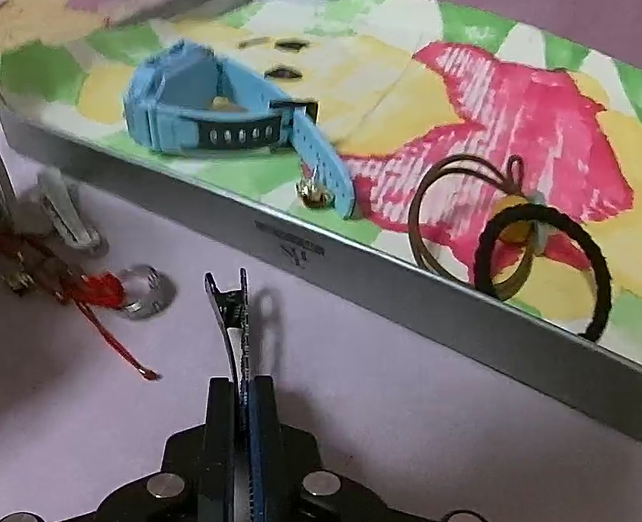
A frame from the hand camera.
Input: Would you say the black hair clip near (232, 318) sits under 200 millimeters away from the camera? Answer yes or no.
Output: Yes
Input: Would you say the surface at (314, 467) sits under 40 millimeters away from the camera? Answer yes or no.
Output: No
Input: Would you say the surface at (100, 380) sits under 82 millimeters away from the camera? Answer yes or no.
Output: No
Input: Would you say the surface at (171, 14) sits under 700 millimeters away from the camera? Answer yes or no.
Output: Yes
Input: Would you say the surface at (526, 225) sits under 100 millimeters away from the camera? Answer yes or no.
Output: No
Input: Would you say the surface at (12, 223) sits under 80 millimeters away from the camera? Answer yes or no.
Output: No
